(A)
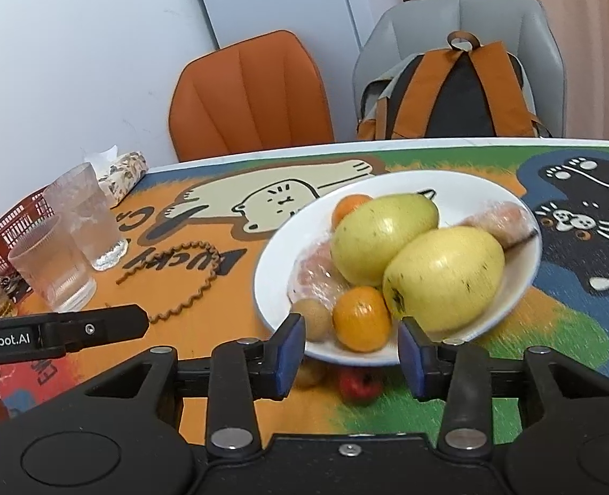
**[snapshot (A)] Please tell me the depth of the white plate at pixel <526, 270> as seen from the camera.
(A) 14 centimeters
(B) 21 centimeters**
(B) 21 centimeters

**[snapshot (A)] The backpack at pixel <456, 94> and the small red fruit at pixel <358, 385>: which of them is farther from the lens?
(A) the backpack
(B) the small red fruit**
(A) the backpack

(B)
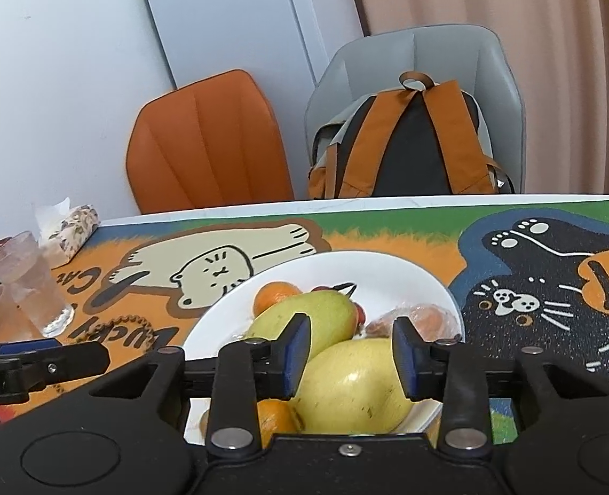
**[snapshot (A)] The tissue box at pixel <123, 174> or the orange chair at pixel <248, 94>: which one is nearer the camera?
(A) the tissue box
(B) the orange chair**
(A) the tissue box

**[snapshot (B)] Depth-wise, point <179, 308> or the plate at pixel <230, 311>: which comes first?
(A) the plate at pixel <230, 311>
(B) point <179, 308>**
(A) the plate at pixel <230, 311>

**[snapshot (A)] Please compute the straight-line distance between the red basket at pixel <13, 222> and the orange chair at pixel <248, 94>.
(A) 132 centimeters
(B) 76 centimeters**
(B) 76 centimeters

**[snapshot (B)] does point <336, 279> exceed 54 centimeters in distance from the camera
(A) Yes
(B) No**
(B) No

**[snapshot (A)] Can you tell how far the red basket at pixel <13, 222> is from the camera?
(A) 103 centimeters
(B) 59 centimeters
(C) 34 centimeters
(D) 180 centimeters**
(B) 59 centimeters

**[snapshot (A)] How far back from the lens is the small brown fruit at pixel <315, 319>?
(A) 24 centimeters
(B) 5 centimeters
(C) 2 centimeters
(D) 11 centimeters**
(A) 24 centimeters

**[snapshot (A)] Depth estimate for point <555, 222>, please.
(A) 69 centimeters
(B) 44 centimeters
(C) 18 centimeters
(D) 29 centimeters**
(D) 29 centimeters

